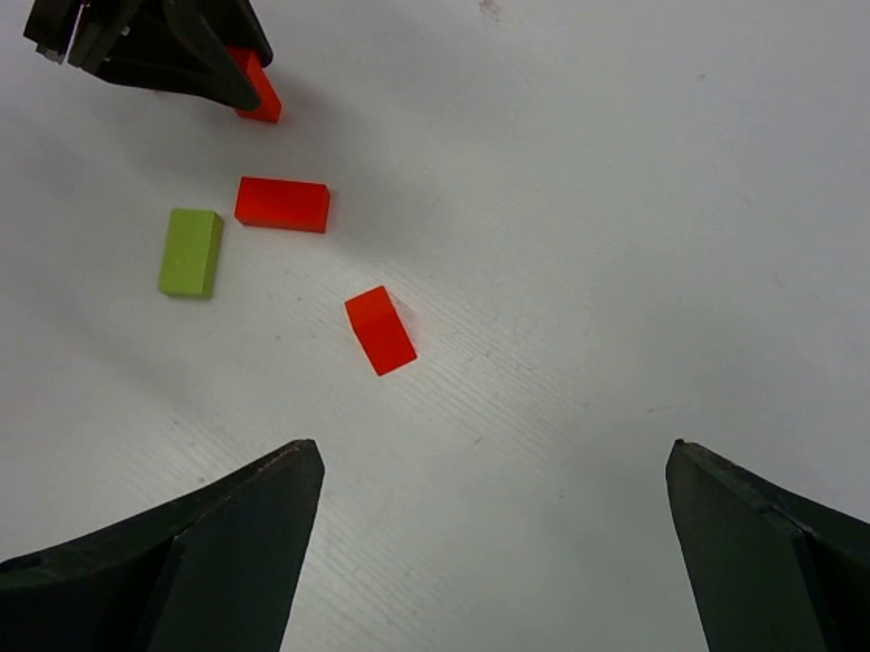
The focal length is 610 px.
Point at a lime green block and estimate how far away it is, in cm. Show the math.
Position in the image: (191, 256)
Edge pixels: (184, 296), (197, 210)
Span in pixels = √((197 − 184)² + (296 − 210)²) = 87 px
Actual span ≈ 5.0 cm
Distance = focal length × actual span ÷ span in pixels = 610 × 5.0 ÷ 87 = 35.1 cm
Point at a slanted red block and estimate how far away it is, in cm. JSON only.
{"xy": [270, 109], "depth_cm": 35.6}
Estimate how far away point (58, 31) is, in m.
0.26
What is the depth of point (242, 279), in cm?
35.1
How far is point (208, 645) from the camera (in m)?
0.09
